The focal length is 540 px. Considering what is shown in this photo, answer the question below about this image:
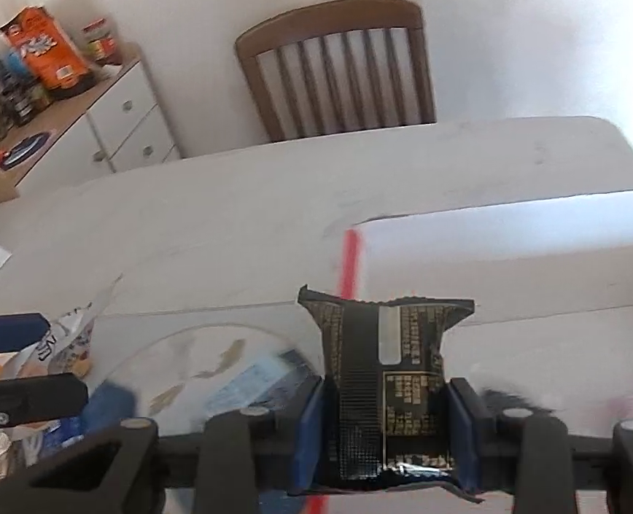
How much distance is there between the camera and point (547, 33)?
3.741 ft

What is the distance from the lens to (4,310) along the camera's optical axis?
63.5 centimetres

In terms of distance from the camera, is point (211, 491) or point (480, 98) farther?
point (480, 98)

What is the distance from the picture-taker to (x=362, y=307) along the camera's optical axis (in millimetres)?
143

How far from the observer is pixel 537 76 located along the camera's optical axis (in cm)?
121.6

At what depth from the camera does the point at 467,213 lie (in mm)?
345

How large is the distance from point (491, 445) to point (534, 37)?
1.297 meters

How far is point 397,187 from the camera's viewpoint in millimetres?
582

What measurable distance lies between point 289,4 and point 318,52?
14.3cm

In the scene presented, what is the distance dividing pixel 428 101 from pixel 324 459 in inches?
47.52

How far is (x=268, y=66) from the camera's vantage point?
1.295m

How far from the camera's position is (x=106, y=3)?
1259 mm

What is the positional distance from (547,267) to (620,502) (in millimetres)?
317

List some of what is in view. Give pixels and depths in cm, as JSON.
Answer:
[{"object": "marble table", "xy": [254, 216], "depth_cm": 61.8}, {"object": "black snack packet", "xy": [389, 370], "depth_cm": 13.2}, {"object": "small blue-and-white box", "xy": [254, 384], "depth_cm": 39.1}, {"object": "cluttered sideboard", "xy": [36, 114], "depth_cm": 121.9}]

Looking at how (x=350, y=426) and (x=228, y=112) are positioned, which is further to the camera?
(x=228, y=112)

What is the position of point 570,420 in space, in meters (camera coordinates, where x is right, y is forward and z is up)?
(0.167, 0.321, -0.110)

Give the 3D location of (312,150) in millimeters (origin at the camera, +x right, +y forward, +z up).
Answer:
(-7, 697, 138)
